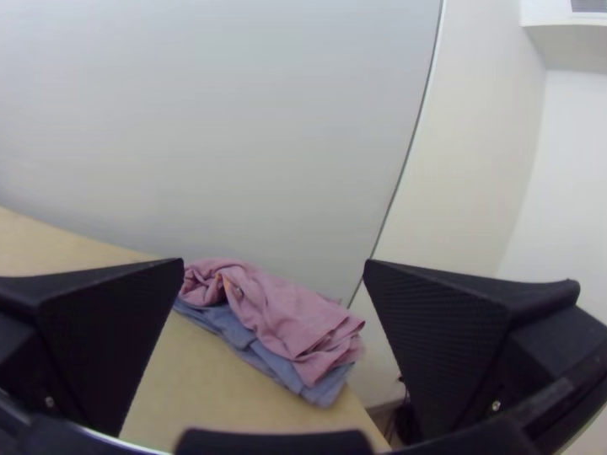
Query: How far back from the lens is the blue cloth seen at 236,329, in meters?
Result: 0.361 meters.
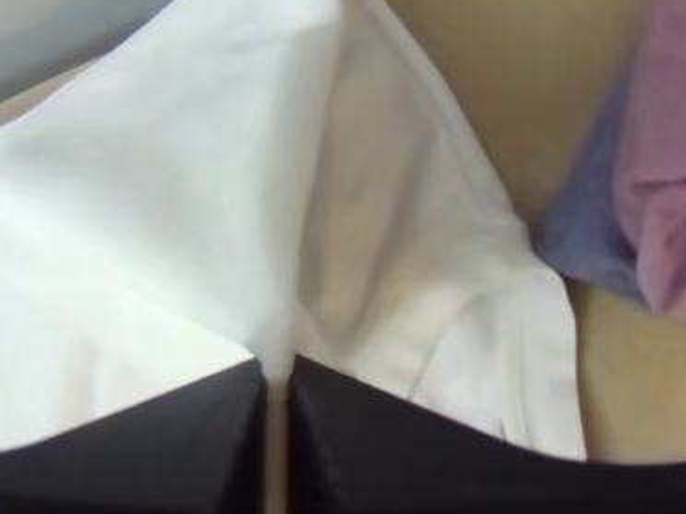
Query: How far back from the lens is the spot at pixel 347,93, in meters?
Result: 0.217 meters.
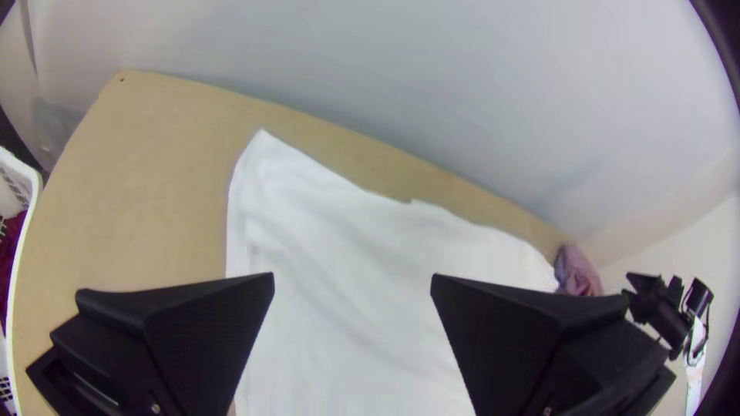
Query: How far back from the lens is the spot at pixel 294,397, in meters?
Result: 0.226 meters.
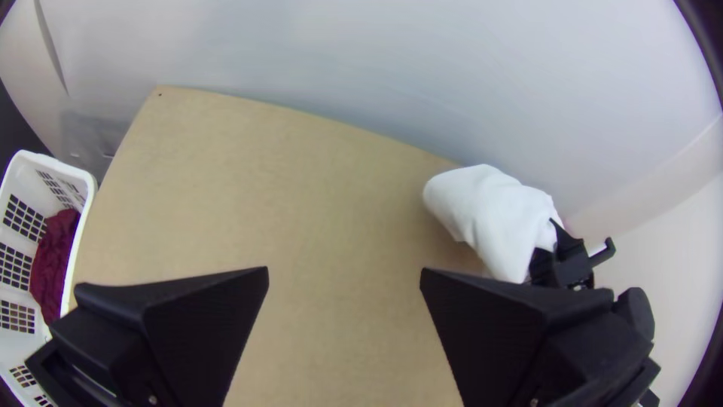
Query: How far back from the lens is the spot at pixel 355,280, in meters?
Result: 0.375 meters.
